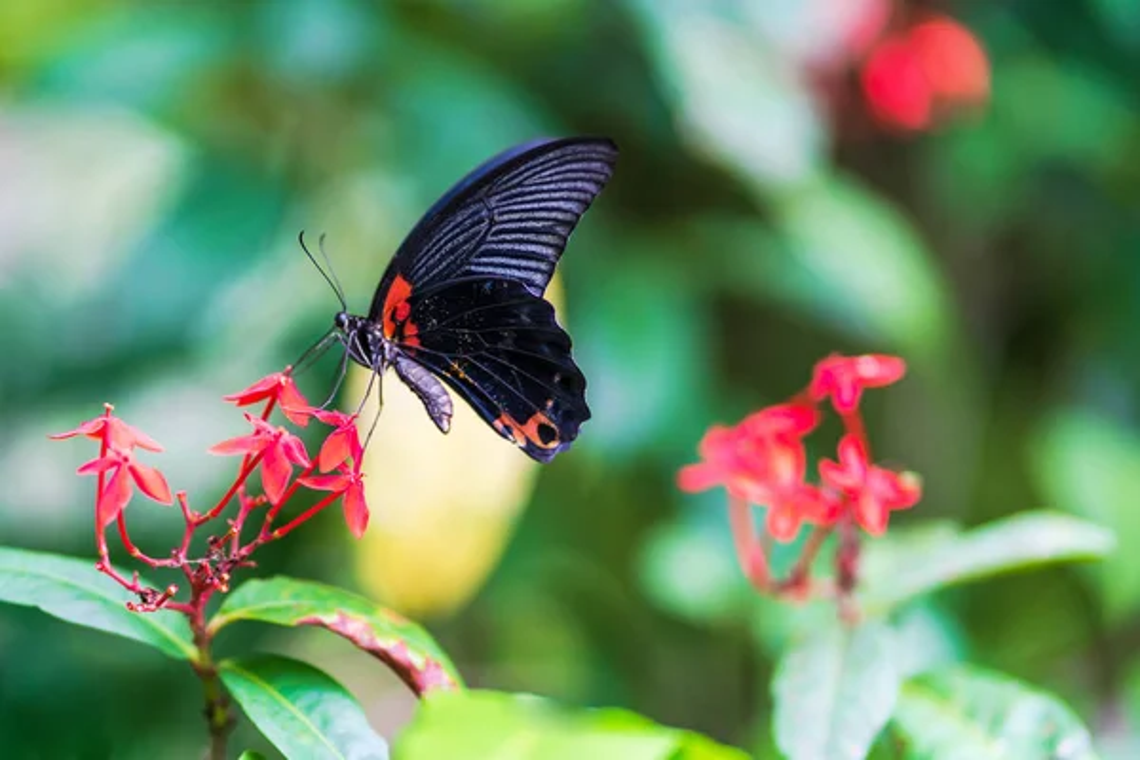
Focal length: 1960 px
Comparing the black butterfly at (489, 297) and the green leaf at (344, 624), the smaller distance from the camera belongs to the green leaf.
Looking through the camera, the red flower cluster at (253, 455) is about 40.5 centimeters away.
